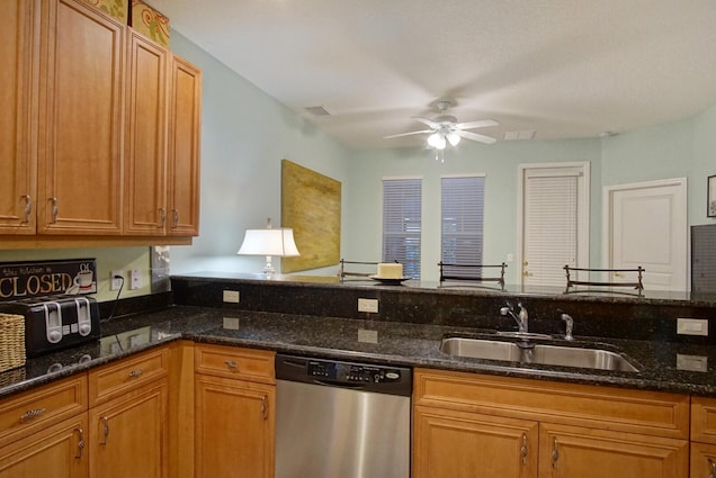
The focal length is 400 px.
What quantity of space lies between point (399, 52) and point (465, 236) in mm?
3372

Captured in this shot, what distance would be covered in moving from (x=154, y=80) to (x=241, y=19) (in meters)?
0.74

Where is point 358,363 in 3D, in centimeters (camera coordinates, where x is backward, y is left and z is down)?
(-169, 0, 53)

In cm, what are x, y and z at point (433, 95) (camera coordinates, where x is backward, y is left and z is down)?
(-369, -70, -133)

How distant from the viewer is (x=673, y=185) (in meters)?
4.45

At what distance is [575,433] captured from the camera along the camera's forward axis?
1.45m

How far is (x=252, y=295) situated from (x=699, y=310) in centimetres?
232

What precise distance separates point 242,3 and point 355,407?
89.0 inches

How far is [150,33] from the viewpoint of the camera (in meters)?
2.36

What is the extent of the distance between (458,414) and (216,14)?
2.55 metres

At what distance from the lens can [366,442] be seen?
168 centimetres

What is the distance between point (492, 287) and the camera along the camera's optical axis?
2338 millimetres

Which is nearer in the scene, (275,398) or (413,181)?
(275,398)

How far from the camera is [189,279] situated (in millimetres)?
2582

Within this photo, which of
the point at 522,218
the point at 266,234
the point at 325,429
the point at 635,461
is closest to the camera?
the point at 635,461

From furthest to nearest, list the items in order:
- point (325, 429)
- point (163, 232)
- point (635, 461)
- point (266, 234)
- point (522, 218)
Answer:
point (522, 218)
point (266, 234)
point (163, 232)
point (325, 429)
point (635, 461)

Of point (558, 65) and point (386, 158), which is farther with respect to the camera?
point (386, 158)

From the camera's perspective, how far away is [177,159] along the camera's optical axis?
2243 mm

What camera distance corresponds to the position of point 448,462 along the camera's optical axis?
1576mm

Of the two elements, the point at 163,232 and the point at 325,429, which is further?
the point at 163,232

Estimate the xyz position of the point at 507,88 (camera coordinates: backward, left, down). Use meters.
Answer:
(-3.53, -1.32, -1.33)

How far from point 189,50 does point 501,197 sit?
14.0 feet

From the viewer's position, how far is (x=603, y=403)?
4.67ft
